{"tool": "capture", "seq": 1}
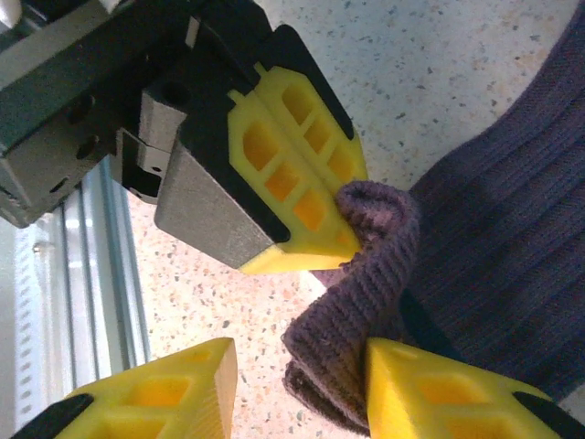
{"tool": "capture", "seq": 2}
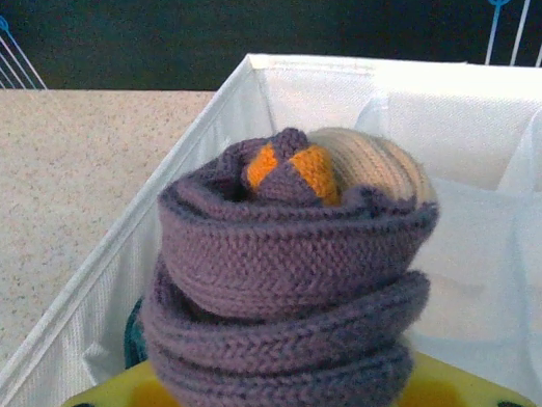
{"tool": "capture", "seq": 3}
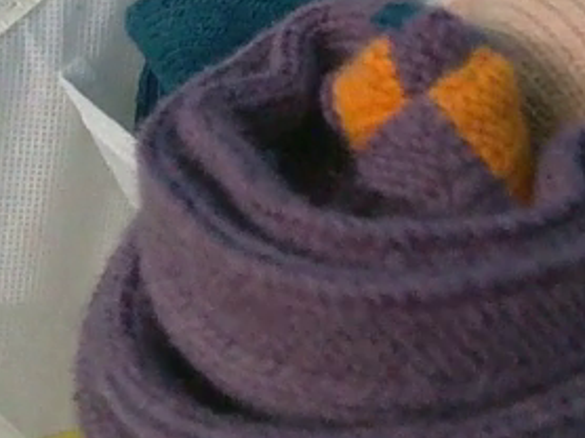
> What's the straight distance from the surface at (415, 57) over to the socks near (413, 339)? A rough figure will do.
2 centimetres.
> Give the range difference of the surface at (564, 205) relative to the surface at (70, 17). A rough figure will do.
-13 centimetres.
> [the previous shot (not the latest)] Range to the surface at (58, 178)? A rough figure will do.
39 centimetres.
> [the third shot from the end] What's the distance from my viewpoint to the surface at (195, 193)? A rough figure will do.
9 centimetres.
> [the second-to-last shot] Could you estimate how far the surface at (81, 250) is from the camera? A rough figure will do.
32 centimetres.
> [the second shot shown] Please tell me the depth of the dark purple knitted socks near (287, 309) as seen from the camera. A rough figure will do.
5 centimetres.
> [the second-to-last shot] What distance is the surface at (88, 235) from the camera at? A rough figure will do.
33 centimetres.
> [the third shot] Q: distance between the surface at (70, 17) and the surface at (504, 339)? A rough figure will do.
16 centimetres.
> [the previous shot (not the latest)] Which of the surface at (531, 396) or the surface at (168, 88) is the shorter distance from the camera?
The surface at (531, 396).
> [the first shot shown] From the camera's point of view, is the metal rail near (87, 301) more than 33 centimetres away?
No.
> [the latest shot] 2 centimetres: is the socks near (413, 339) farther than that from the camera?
Yes.
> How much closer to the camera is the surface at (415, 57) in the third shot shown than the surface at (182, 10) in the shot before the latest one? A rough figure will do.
32 centimetres.
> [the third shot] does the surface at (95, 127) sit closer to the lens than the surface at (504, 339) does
No.
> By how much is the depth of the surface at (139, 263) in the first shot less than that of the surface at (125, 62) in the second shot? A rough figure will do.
21 centimetres.
